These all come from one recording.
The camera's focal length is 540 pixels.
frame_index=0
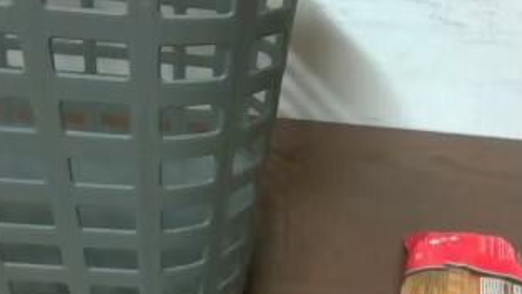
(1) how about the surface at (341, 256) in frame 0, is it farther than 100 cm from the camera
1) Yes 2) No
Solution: 2
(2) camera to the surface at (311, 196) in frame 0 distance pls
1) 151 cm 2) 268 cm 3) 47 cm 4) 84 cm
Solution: 3
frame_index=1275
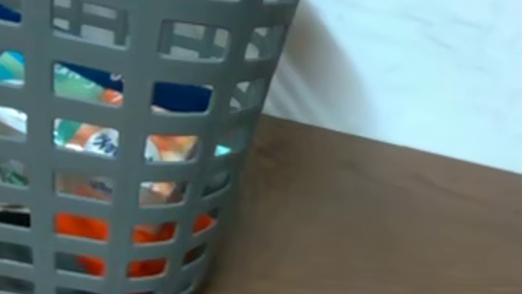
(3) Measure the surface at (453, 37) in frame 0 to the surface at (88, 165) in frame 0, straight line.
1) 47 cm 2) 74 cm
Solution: 1
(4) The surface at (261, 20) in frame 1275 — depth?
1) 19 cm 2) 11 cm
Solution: 1
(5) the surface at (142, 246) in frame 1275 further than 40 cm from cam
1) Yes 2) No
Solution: 2
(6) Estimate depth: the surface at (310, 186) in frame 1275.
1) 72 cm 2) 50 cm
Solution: 2
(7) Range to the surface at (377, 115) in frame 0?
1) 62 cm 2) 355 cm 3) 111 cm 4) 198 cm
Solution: 1
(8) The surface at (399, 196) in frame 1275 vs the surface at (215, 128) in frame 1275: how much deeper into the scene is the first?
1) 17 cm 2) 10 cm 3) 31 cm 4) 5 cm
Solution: 3
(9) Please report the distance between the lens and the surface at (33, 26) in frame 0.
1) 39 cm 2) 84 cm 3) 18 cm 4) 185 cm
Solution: 3
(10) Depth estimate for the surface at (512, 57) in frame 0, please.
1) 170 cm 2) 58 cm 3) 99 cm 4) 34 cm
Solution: 2
